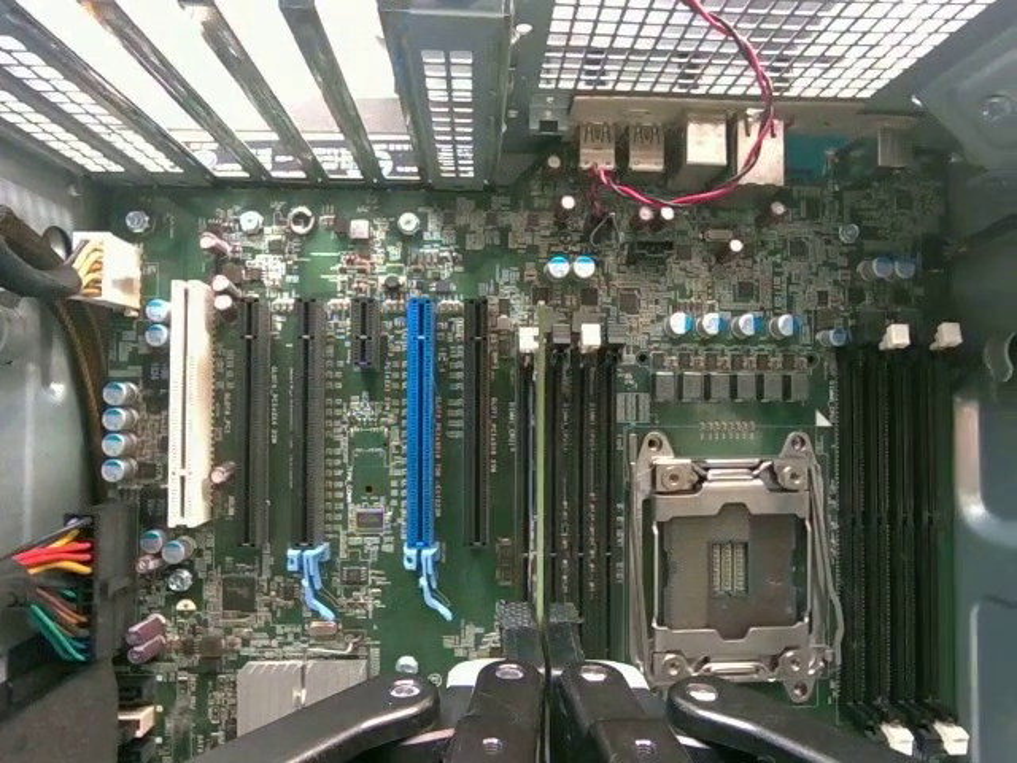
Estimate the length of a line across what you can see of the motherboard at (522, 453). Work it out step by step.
True size ≈ 31.4 cm
Edges: (107, 475), (945, 431)
Size in pixels = sqrt((945 - 107)^2 + (475 - 431)^2) = 839 px
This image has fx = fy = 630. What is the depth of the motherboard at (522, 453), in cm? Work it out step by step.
Depth = focal length * true size / size in pixels = 630 * 31.4 / 839 = 23.6 cm
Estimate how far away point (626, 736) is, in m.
0.075
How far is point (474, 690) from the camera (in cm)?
9.2
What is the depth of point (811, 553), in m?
0.238
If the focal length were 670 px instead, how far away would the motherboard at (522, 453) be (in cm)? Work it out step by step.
Depth = focal length * true size / size in pixels = 670 * 31.4 / 839 = 25.1 cm
